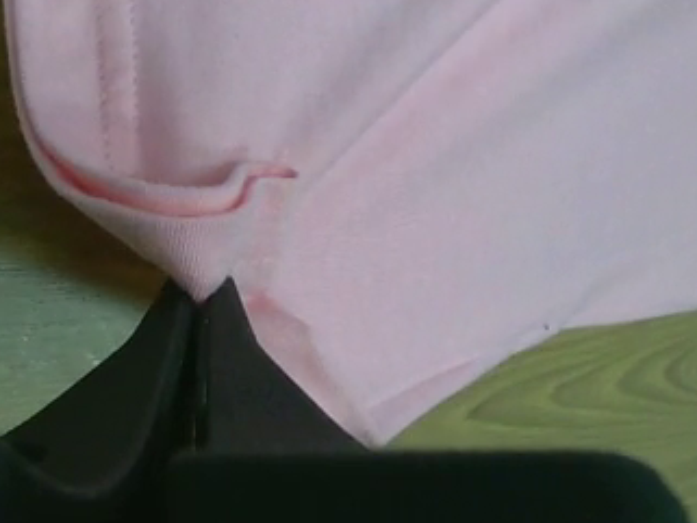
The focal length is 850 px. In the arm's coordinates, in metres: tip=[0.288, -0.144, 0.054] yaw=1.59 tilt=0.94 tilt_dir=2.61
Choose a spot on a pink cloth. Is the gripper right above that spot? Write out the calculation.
Pink cloth: at (459, 9)
Spot straight below the gripper: (81, 241)
Gap right in the picture ≈ 0.118 m
Gap up in the picture ≈ 0.056 m
Picture right, in the arm's axes = (cos(yaw), sin(yaw)) = (cos(1.59), sin(1.59)) = (-0.019, 1.000)
Picture up, in the arm's axes = (-sin(yaw), cos(yaw)) = (-1.000, -0.019)
Move = gap right · picture right + gap up · picture up = 0.118 · (-0.019, 1.000) + 0.056 · (-1.000, -0.019) = (-0.058, 0.117) m
Goal = tip + move = (0.288, -0.144) + (-0.058, 0.117) = (0.230, -0.027) m
Distance to move = √((-0.058)² + 0.117²) = 0.131 m
Lined up (within 0.02 m)? 0.131 ≥ 0.02, so no
